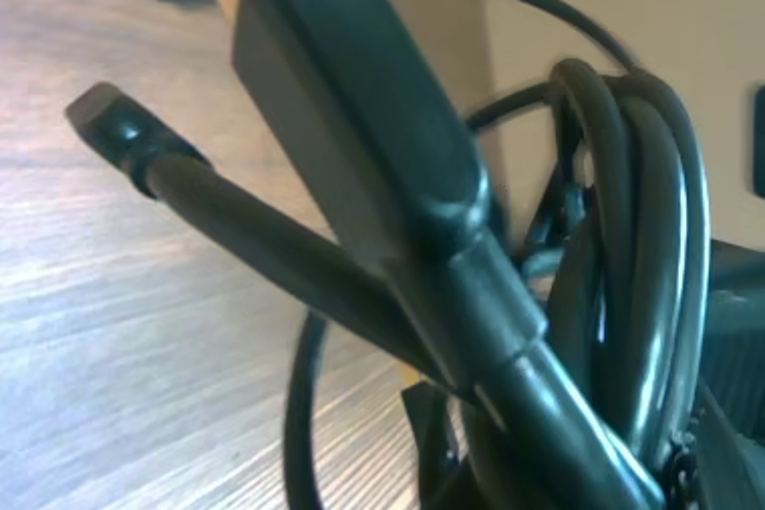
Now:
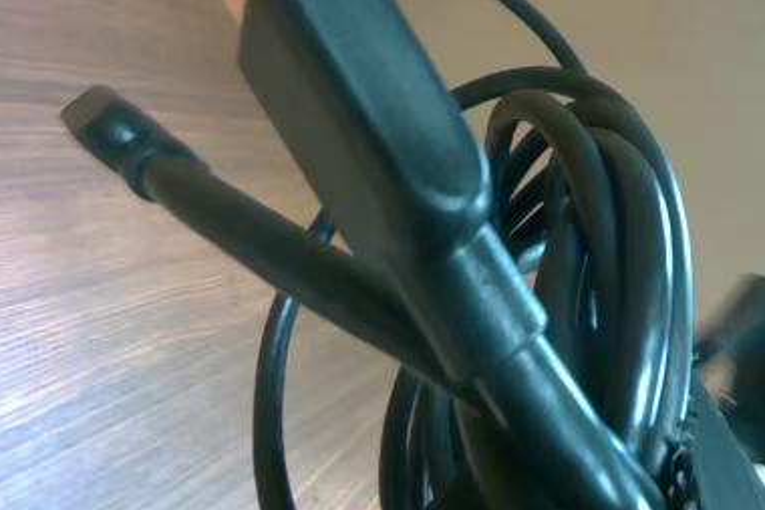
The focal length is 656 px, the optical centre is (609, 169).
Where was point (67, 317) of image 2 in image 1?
[105, 194]
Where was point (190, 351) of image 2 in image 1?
[217, 260]
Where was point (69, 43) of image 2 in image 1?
out of view
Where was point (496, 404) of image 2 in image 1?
on the gripper
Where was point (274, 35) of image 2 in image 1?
on the gripper
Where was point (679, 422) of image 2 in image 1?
on the gripper
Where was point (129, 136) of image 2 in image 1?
on the gripper
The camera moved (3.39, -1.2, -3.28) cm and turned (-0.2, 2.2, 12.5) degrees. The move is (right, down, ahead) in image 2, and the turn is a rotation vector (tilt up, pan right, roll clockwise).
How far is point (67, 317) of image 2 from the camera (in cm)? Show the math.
In image 1: (105, 194)
Lens distortion: too large to triangulate
Depth ≈ 31.9 cm
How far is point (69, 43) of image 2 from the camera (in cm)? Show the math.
In image 1: out of view, so can't triangulate
Depth ≈ 37.2 cm
